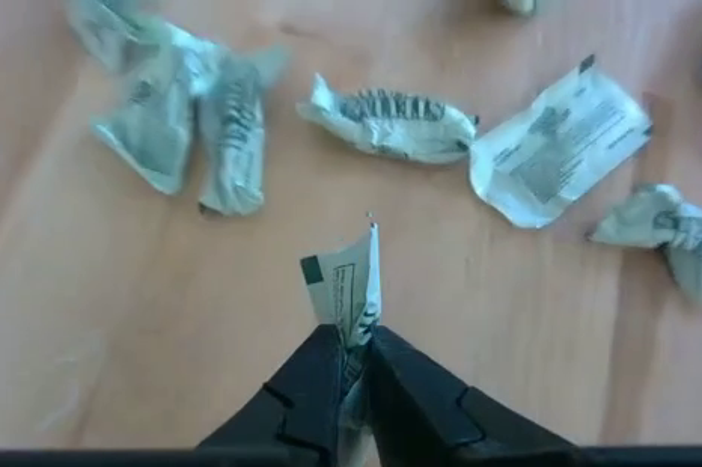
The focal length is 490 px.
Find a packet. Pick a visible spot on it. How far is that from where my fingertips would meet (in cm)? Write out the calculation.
Where the fingertips would meet: pixel (364, 351), depth: about 10.9 cm
Packet: pixel (541, 158), depth: about 14.8 cm
Ahead = object depth - fingertip depth = 14.8 - 10.9 = 3.9 cm
Right of the fingertips: about 5.7 cm
Down from the fingertips: about -5.1 cm
Total distance = sqrt(ahead^2 + right^2 + down^2) = sqrt(3.9^2 + 5.7^2 + (-5.1)^2) = 8.6 cm
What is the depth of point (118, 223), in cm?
14.3
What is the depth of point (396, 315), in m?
0.14
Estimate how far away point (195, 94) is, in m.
0.15
